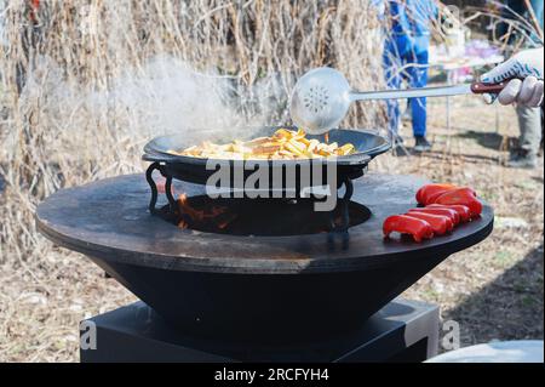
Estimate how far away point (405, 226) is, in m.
2.375
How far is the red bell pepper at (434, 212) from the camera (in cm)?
255.3
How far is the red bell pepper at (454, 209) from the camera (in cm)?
264.1
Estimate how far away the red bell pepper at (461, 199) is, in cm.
277.1
